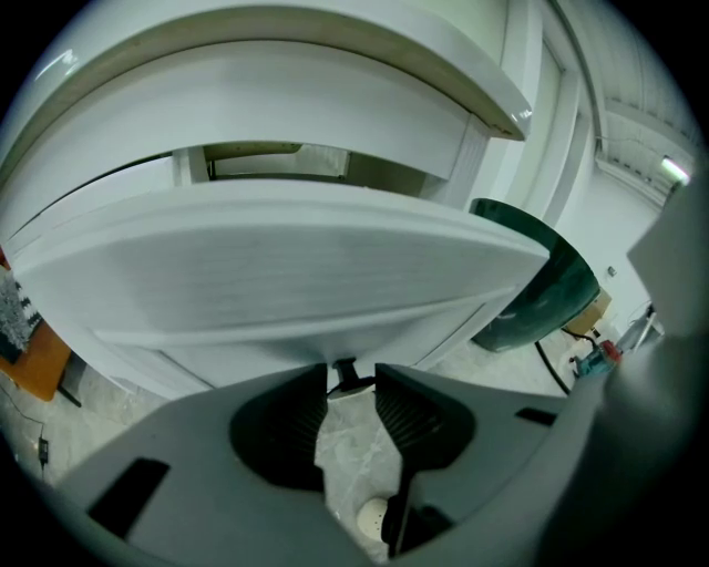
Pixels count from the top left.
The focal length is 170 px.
Which is closer to the camera if you compare the spot at pixel [459, 236] and the spot at pixel [341, 412]?
the spot at pixel [459, 236]
depth check: the spot at pixel [422, 144] vs the spot at pixel [478, 350], which is farther
the spot at pixel [478, 350]
What's the depth of the spot at pixel [350, 429] in this frame (m)?
approx. 0.449 m
depth of the spot at pixel [427, 187]
(in m)
approx. 0.219 m
Can you tell how far the spot at pixel [454, 173] is from the camera (m)?
approx. 0.172 m
